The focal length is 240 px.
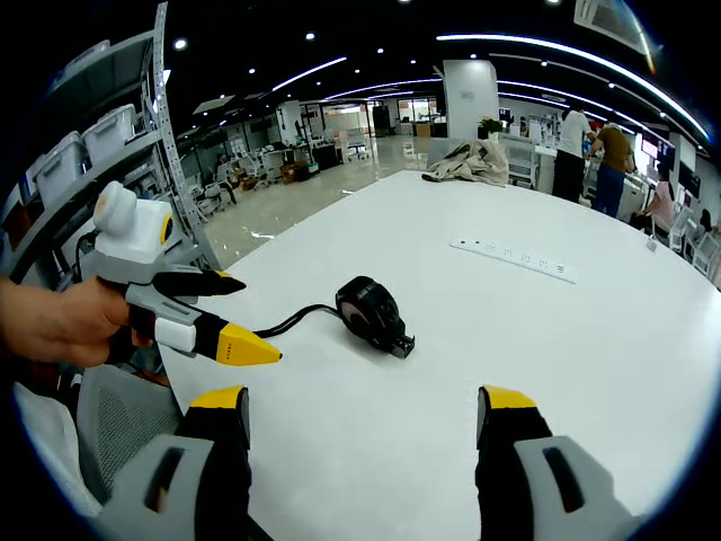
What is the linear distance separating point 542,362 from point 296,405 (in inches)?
12.90

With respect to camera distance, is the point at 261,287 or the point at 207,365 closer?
the point at 207,365

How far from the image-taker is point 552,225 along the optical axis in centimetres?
51.6

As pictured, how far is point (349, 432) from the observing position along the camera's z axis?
22.6 cm

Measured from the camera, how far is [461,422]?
8.41 inches

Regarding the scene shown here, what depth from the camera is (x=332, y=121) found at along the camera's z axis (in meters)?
5.04

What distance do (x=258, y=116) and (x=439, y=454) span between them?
7.12 meters

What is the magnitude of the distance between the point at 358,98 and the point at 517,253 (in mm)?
6593

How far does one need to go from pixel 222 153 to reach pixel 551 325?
21.781 ft

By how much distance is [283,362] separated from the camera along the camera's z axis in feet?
1.02

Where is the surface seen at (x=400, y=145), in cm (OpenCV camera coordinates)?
(84.9, -316.3, 503.5)

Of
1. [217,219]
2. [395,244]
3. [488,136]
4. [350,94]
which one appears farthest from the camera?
[350,94]

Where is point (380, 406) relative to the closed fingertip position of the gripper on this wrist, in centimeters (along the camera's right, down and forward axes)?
(1.4, 8.6, 12.2)

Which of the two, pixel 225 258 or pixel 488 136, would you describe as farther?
pixel 488 136

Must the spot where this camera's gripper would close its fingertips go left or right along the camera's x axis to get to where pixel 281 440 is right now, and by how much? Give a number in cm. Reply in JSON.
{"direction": "left", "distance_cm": 10.2}

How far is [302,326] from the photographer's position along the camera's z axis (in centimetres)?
36.6

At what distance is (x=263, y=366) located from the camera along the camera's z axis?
1.012 ft

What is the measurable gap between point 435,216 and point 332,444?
0.57m

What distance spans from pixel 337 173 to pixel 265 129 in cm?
302.0

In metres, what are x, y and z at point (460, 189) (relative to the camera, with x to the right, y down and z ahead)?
(0.346, -0.322, 0.778)

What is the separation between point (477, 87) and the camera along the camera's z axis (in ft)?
11.65

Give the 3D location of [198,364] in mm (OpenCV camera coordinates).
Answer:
(-284, 147, 317)

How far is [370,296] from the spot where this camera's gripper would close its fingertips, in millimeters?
159

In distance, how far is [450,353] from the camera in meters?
0.29

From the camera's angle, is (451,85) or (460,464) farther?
(451,85)

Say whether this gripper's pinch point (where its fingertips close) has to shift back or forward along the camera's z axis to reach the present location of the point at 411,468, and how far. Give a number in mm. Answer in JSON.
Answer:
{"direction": "forward", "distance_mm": 57}

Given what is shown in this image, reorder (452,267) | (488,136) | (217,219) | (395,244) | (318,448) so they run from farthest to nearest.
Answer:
1. (217,219)
2. (488,136)
3. (395,244)
4. (452,267)
5. (318,448)
